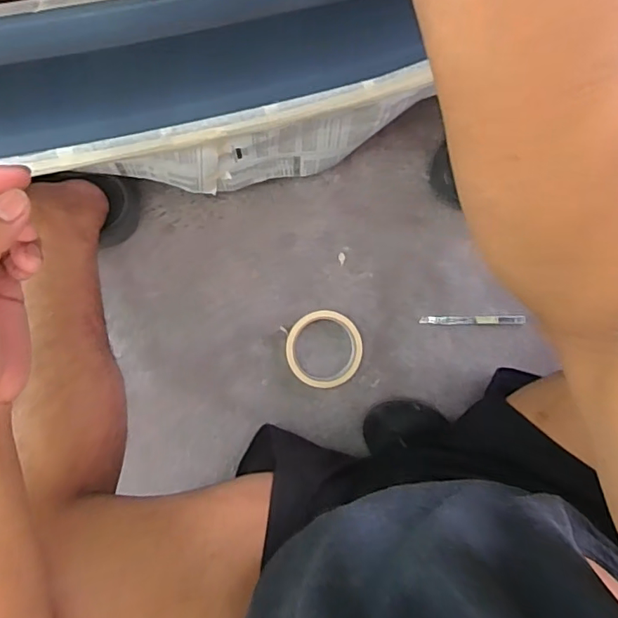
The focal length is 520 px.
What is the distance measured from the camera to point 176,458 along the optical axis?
2.160ft

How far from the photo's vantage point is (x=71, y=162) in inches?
18.11

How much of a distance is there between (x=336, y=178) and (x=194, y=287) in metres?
0.234

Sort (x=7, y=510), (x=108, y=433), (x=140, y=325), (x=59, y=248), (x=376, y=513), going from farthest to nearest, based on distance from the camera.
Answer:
(x=140, y=325) → (x=59, y=248) → (x=108, y=433) → (x=376, y=513) → (x=7, y=510)

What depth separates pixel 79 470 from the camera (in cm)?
44.2

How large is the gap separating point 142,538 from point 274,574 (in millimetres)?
115

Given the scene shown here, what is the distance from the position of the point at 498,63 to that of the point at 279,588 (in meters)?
0.374

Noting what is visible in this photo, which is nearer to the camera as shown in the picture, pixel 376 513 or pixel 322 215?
pixel 376 513

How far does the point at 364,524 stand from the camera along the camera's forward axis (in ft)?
1.332

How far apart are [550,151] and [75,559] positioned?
1.359 feet

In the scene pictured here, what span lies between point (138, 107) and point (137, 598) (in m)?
0.440

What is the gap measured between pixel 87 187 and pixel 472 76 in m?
0.528

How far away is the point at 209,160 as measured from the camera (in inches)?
21.62

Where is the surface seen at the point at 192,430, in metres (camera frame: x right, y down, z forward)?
(-0.148, 0.154, 0.664)

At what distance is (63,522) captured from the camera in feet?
1.358

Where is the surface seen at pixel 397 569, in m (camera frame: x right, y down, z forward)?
(0.059, 0.174, 0.349)

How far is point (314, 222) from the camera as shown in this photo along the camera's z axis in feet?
2.223

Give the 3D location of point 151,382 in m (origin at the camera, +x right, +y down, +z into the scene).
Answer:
(-0.199, 0.093, 0.657)

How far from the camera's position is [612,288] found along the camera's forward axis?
223 millimetres

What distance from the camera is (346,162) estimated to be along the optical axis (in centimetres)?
69.2

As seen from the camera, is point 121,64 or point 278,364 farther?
point 278,364

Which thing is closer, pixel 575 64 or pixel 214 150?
pixel 575 64

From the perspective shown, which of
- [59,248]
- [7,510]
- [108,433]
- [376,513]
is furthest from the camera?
[59,248]
